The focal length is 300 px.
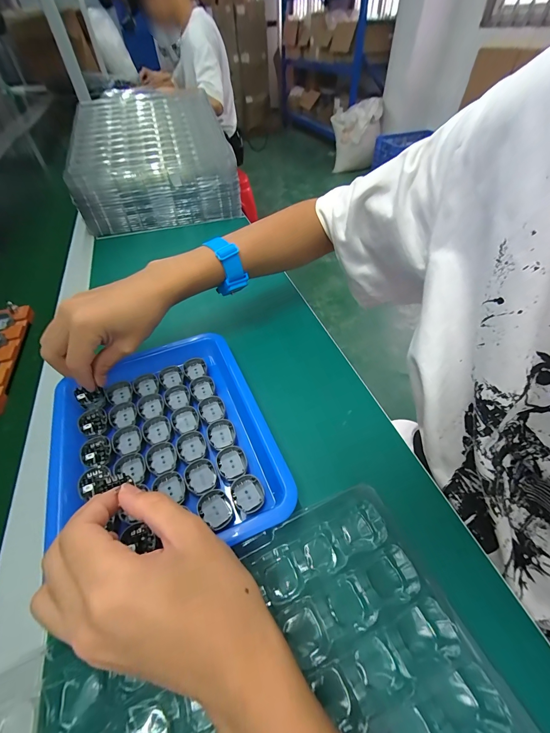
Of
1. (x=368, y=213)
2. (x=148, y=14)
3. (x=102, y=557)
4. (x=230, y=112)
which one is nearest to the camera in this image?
(x=102, y=557)

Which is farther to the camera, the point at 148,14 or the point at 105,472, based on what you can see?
the point at 148,14

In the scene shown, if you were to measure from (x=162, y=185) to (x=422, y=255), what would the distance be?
1.602 ft

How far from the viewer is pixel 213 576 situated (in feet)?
0.47

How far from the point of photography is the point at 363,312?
1.51 meters

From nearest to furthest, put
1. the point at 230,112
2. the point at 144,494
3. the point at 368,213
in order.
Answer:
the point at 144,494
the point at 368,213
the point at 230,112

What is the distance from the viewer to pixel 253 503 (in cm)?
23.5

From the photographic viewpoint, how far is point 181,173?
0.53m

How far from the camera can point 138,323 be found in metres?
0.27

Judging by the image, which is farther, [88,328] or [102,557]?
[88,328]

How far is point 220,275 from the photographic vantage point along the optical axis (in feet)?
1.02

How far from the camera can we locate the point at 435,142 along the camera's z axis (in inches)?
9.51

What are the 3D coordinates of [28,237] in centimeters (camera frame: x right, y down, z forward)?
(-106.6, -55.6, 128.2)

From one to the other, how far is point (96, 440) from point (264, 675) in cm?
22.2

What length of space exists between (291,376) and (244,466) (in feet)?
0.46

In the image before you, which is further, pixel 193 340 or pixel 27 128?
pixel 27 128

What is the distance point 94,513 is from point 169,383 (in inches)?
6.70

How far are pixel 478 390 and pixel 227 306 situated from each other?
305 mm

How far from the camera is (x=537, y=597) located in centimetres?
23.7

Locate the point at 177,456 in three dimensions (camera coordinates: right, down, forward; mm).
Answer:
(-85, 79, 261)

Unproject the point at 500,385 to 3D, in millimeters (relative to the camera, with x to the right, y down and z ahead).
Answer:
(158, 13, 208)

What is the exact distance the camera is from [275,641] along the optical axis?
13.8 cm

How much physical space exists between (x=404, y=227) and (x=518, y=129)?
96 mm
